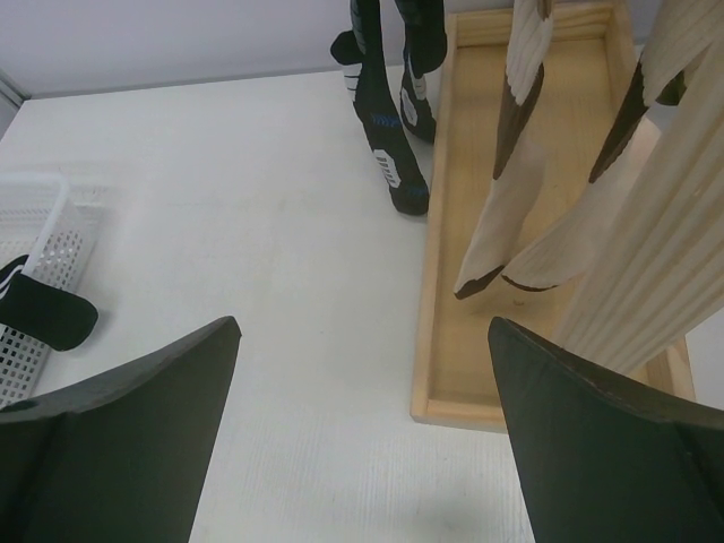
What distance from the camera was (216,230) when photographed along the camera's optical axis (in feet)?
2.01

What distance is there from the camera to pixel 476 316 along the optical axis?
0.48 metres

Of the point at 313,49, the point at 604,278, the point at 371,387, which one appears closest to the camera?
the point at 604,278

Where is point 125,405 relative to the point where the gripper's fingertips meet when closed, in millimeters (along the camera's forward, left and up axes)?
(-67, 43, -7)

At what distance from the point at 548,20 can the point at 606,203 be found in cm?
13.6

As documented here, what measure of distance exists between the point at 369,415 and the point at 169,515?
37.4cm

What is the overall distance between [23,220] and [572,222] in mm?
734

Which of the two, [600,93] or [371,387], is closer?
[371,387]

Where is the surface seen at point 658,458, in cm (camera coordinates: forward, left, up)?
(6.3, -4.3, -2.6)

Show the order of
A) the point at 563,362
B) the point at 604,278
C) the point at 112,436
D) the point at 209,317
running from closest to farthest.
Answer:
the point at 112,436, the point at 563,362, the point at 604,278, the point at 209,317

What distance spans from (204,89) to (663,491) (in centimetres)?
84.9

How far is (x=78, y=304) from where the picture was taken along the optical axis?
0.53 m

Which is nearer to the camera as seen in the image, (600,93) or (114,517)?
(114,517)

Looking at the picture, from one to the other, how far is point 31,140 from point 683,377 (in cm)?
103.3

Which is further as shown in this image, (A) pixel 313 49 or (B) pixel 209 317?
(A) pixel 313 49

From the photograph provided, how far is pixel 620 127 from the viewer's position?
21.6 centimetres

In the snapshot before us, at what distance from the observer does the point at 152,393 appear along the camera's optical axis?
0.304 ft

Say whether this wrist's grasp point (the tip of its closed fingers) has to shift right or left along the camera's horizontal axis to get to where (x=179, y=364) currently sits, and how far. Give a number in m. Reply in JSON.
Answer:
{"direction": "left", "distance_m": 0.043}

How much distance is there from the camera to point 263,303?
54.5 cm

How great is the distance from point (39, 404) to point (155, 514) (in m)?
0.04

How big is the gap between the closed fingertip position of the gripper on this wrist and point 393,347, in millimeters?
346

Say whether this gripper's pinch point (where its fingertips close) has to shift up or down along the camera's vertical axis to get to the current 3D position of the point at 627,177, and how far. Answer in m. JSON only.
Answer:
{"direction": "up", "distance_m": 0.074}

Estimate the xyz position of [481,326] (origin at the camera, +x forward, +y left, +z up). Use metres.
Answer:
(0.475, -0.127, -0.053)

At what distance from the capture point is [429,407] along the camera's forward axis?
1.333 feet

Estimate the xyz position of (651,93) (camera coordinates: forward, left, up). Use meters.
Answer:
(0.191, -0.126, 0.080)

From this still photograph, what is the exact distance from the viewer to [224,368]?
5.48 inches

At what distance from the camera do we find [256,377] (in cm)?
50.4
